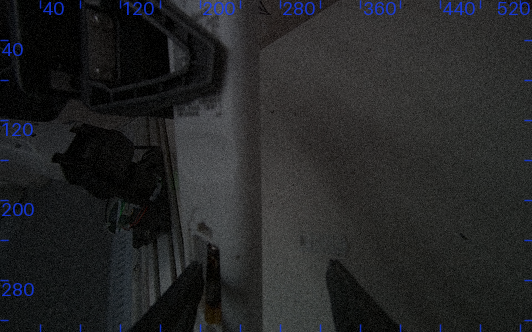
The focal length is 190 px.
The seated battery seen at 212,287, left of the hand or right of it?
Left.

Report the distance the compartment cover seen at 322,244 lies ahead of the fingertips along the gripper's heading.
~0.110 m.

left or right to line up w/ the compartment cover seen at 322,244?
Right.

